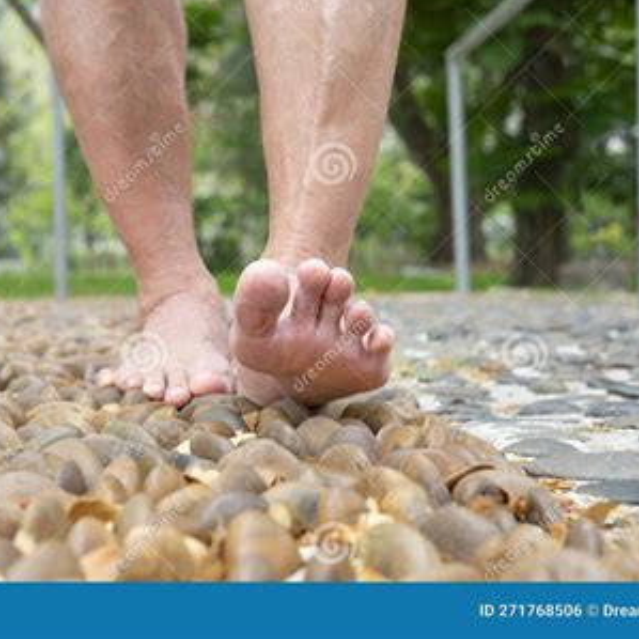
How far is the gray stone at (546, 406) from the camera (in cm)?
126.5
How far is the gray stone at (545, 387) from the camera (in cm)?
143.1
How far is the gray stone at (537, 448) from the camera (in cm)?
101.9
